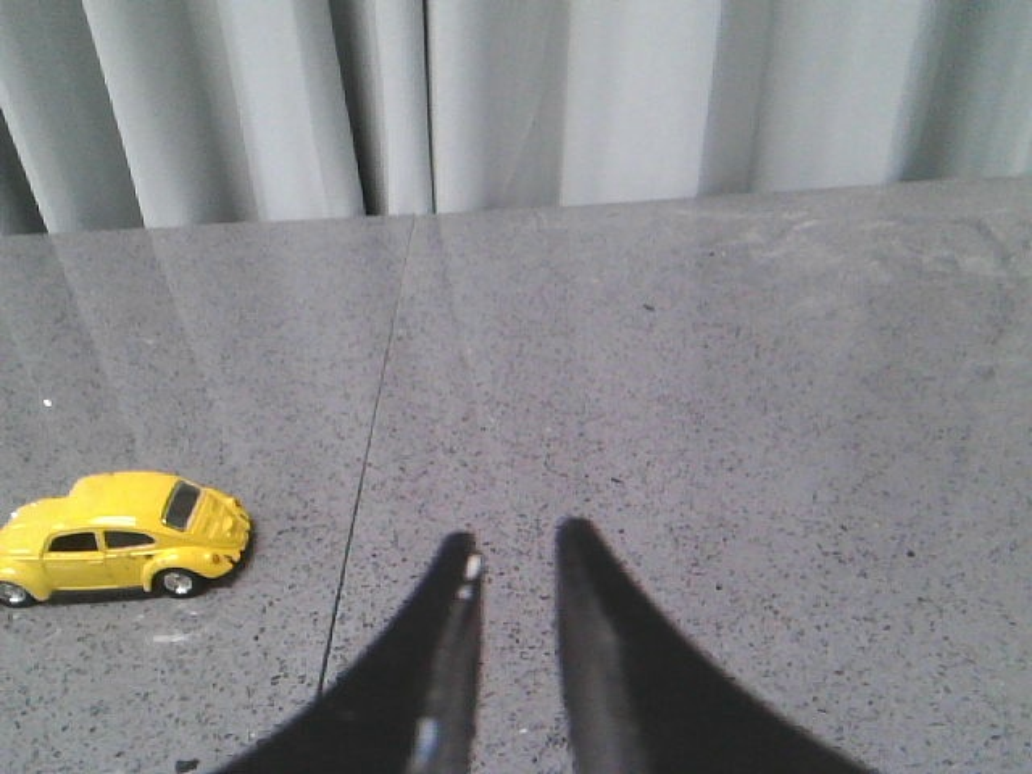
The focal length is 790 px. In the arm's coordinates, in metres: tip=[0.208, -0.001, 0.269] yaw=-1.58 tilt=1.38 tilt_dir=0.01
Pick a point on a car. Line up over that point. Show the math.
Car: at (149, 531)
Where the gripper would land: below the picture
Offset right in the picture: about -0.161 m
Offset up in the picture: about 0.155 m
Picture right, in the arm's axes = (cos(yaw), sin(yaw)) = (cos(-1.58), sin(-1.58)) = (-0.009, -1.000)
Picture up, in the arm's axes = (-sin(yaw), cos(yaw)) = (1.000, -0.009)
Move = offset right * picture right + offset up * picture up = -0.161 * (-0.009, -1.000) + 0.155 * (1.000, -0.009) = (0.156, 0.160) m
Goal = tip + move = (0.208, -0.001) + (0.156, 0.160) = (0.364, 0.159) m
Length of the move = sqrt(0.156^2 + 0.160^2) = 0.223 m
Lined up before the move (within 0.02 m)? 0.223 >= 0.02, so no
